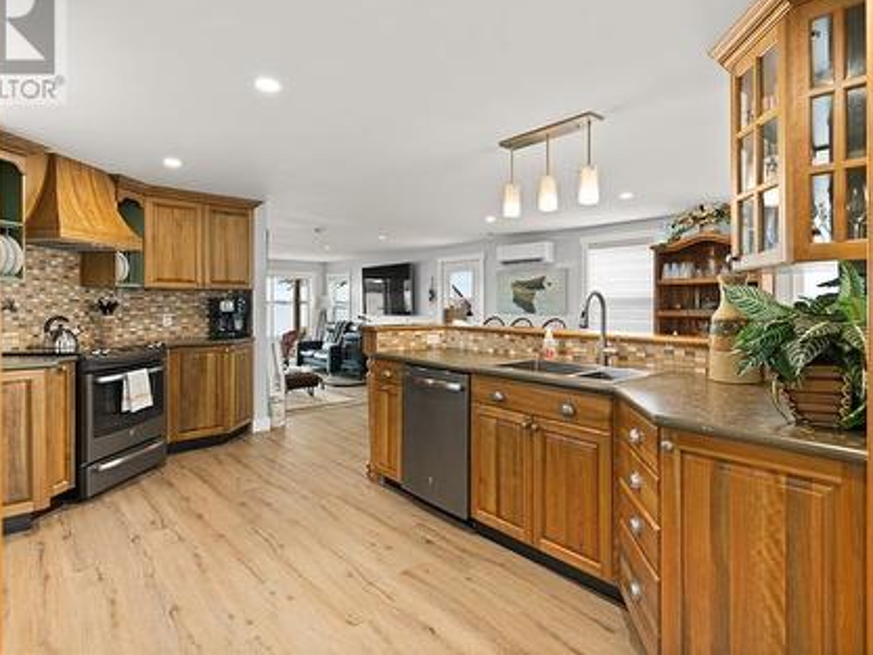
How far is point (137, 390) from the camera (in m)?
3.621
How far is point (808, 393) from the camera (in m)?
1.414
